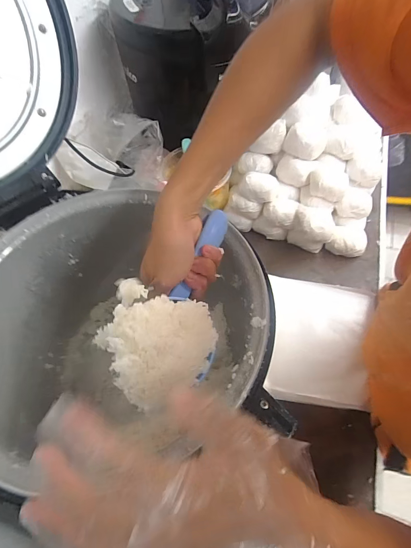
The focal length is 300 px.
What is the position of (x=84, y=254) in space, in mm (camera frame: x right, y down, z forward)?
(-196, -32, 491)

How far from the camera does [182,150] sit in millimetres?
817

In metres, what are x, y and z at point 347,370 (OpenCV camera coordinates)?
(0.282, 0.192, 0.602)

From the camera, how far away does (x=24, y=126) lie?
0.406 meters

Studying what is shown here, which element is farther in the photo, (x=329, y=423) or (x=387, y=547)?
(x=329, y=423)

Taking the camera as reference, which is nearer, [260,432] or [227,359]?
[260,432]

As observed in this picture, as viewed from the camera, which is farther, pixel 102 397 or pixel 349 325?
pixel 349 325

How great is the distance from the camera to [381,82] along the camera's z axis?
0.259 metres

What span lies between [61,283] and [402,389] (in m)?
0.515

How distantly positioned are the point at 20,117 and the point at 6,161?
59 millimetres

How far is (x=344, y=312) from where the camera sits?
26.04 inches

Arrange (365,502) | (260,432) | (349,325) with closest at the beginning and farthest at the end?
(260,432) → (365,502) → (349,325)

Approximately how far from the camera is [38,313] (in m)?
0.472

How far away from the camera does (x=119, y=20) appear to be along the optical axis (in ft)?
2.106

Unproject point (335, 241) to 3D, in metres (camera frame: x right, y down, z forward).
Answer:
(0.309, -0.076, 0.720)

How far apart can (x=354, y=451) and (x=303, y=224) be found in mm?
456

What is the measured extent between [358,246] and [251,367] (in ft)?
1.833

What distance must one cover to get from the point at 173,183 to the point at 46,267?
27.2cm

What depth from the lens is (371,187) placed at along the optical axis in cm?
75.6

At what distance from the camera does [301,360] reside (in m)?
0.618

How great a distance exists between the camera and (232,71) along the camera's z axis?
0.294m

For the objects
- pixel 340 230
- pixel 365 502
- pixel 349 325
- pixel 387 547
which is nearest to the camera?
pixel 387 547

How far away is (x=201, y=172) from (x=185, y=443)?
0.236m
